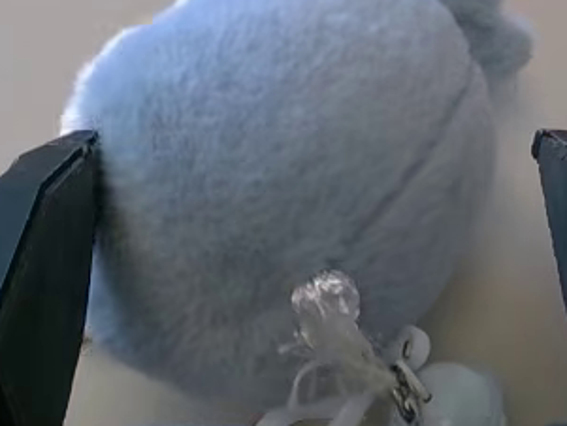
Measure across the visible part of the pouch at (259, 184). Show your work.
Physical size ≈ 6.4 cm
Edge pixels: (105, 206), (492, 153)
Apparent size = sqrt((492 - 105)^2 + (206 - 153)^2) = 391 px
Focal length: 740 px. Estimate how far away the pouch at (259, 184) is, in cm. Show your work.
Distance = focal length * physical size / apparent size = 740 * 6.4 / 391 = 12.1 cm
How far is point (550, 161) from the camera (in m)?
0.116
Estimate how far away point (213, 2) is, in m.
0.123
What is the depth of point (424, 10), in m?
0.120
